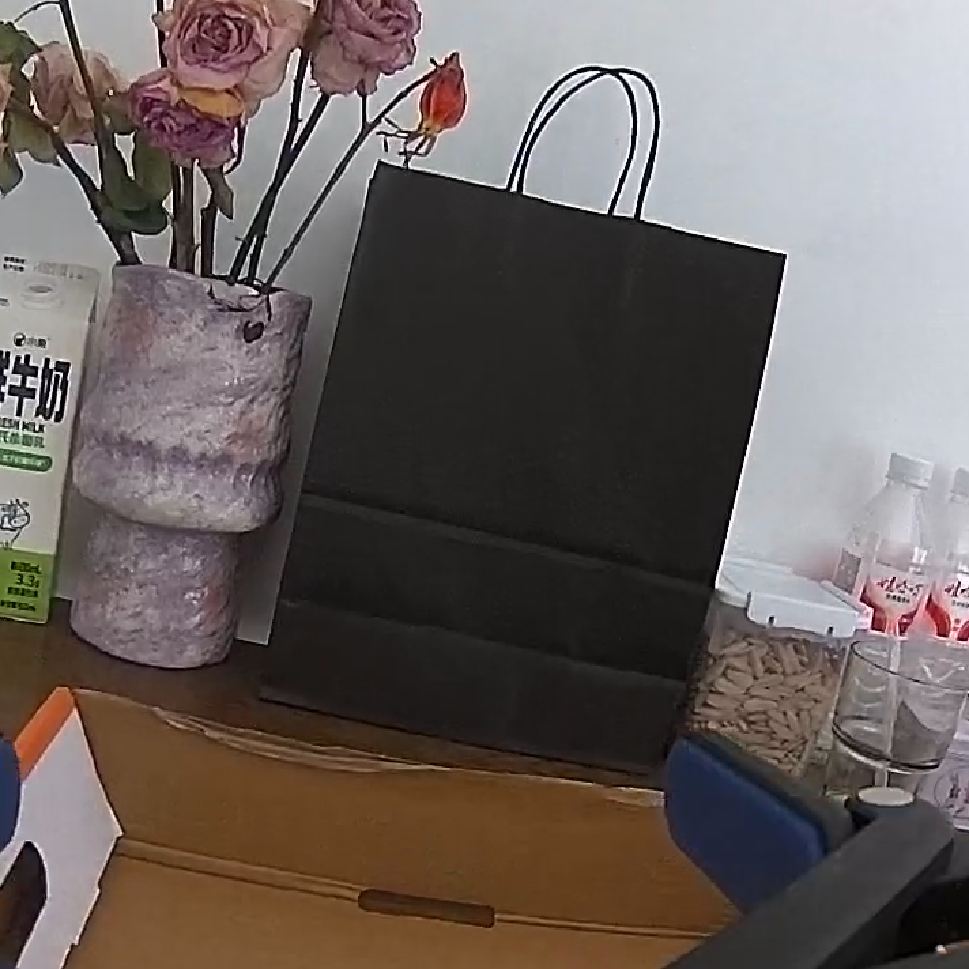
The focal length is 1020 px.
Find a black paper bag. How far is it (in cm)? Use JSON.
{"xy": [545, 379], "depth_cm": 57.4}
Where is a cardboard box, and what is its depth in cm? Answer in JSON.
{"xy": [212, 870], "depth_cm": 39.6}
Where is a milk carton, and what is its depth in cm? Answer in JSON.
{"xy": [30, 335], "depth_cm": 60.5}
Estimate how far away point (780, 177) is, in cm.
63.9
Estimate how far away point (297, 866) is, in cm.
39.9
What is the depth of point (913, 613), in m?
0.62
